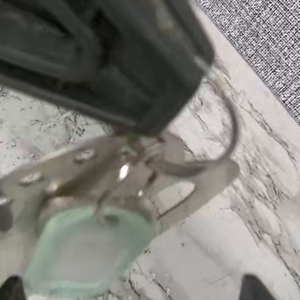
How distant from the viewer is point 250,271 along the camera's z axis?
1.413 feet

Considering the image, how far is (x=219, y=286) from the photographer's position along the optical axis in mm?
405

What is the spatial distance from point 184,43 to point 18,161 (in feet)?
1.134

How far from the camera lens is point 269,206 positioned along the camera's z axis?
0.490 metres

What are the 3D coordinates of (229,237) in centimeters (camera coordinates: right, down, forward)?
(8.5, 8.4, 43.9)

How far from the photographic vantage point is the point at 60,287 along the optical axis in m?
0.102

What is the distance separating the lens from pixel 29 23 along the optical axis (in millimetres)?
58

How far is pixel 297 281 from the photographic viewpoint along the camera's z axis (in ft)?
1.487

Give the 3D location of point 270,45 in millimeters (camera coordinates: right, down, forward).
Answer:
(203, -170, 639)

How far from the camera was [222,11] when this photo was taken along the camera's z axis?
2.218ft

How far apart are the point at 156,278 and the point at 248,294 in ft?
0.960

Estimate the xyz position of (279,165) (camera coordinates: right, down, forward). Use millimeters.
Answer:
(174, 14, 538)

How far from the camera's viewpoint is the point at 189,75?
5.0cm

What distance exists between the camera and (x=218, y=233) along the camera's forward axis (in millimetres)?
435

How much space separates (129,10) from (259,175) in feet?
1.600
